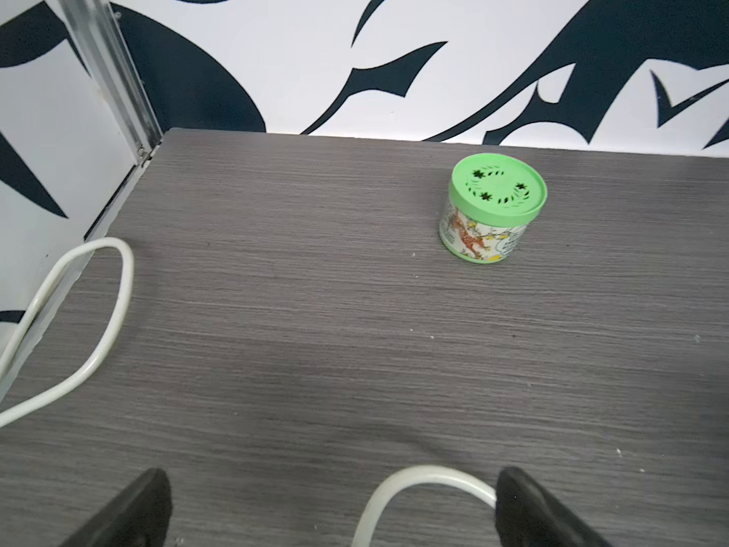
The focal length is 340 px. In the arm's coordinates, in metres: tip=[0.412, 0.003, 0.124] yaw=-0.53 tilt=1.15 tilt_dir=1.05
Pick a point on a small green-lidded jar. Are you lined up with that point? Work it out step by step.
Small green-lidded jar: pixel (498, 192)
Spot straight below the gripper: (328, 533)
Offset right in the picture ≈ 0.121 m
Offset up in the picture ≈ 0.185 m
Picture right, in the arm's axes = (cos(yaw), sin(yaw)) = (cos(-0.53), sin(-0.53)) = (0.863, -0.506)
Picture up, in the arm's axes = (-sin(yaw), cos(yaw)) = (0.506, 0.863)
Move = offset right × picture right + offset up × picture up = 0.121 × (0.863, -0.506) + 0.185 × (0.506, 0.863) = (0.198, 0.098) m
Target = tip + move = (0.412, 0.003) + (0.198, 0.098) = (0.610, 0.101) m
Distance to move = √(0.198² + 0.098²) = 0.221 m
Lined up (within 0.02 m)? 0.221 ≥ 0.02, so no
